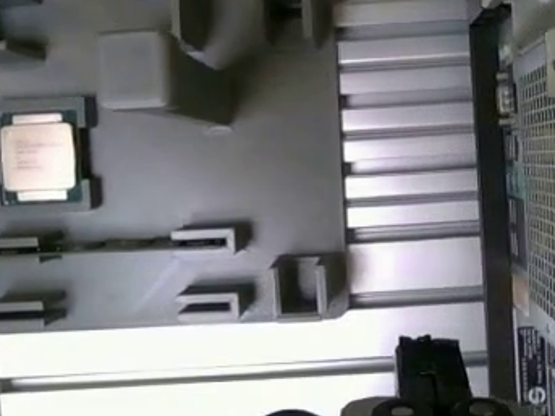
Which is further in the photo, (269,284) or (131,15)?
(131,15)

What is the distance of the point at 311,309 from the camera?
0.338 metres

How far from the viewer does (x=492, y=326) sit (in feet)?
1.125

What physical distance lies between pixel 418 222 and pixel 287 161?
0.083m

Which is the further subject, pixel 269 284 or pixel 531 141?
pixel 269 284

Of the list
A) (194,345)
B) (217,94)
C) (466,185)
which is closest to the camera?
(217,94)

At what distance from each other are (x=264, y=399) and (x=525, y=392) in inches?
5.93

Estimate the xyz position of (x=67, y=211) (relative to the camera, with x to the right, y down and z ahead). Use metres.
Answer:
(-0.116, 0.001, 0.374)

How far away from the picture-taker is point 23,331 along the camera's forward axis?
39.8cm

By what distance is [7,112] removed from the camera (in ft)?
1.236

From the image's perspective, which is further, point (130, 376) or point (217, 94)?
point (130, 376)

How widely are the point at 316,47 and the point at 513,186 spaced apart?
0.440ft

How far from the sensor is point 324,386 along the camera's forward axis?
37.9 centimetres

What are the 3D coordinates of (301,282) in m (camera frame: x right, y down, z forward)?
(0.014, 0.041, 0.355)

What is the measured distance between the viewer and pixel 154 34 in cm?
23.3

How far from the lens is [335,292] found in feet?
1.182

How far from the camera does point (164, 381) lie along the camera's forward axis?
39.3 cm

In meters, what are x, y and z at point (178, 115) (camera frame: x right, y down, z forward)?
(-0.040, -0.039, 0.273)

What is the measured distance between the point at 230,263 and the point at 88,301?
0.085m

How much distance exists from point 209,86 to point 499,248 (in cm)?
17.6

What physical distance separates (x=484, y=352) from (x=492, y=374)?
0.017m

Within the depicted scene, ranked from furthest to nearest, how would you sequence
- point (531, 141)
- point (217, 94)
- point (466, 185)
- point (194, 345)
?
point (194, 345)
point (466, 185)
point (217, 94)
point (531, 141)

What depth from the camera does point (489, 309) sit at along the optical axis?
1.125 feet
